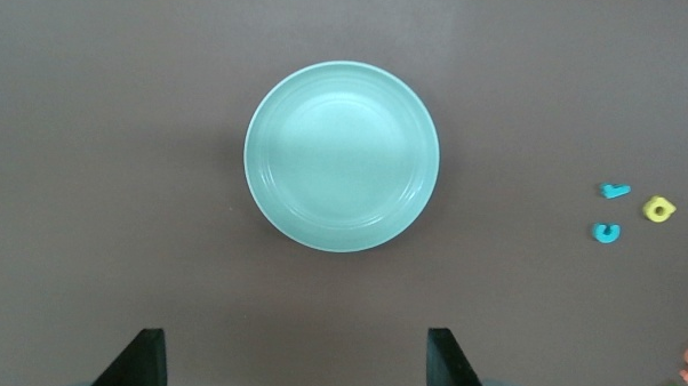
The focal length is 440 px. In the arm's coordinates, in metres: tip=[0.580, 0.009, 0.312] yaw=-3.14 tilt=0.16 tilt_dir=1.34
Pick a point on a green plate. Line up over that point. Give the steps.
Green plate: at (341, 151)
Going straight down, the gripper lands at: (326, 157)
Gap right in the image ≈ 0.015 m
Gap up in the image ≈ 0.006 m
Image right, in the arm's axes = (cos(yaw), sin(yaw)) = (cos(-3.14), sin(-3.14)) = (-1.000, -0.002)
Image up, in the arm's axes = (-sin(yaw), cos(yaw)) = (0.002, -1.000)
Move = gap right * image right + gap up * image up = 0.015 * (-1.000, -0.002) + 0.006 * (0.002, -1.000) = (-0.015, -0.006) m
New position = tip + move = (0.580, 0.009) + (-0.015, -0.006) = (0.565, 0.003) m
Length of the move = sqrt((-0.015)^2 + (-0.006)^2) = 0.016 m
Lined up before the move (within 0.02 m)? 0.016 < 0.02, so yes
